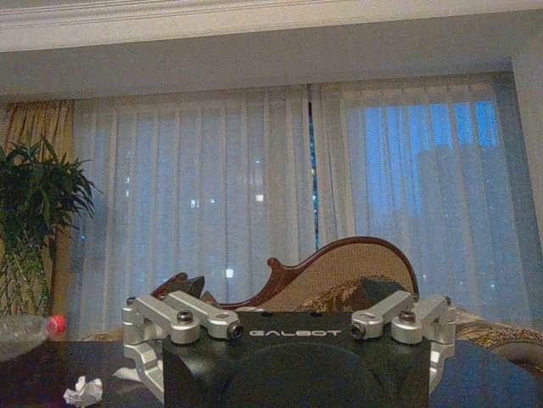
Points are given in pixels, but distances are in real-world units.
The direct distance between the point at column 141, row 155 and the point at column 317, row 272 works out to 1.84 metres.
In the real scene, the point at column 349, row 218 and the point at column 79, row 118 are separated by 2.51 metres, point to point.
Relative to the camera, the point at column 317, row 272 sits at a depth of 1.92 metres.
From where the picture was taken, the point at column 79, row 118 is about 2.93 metres away.
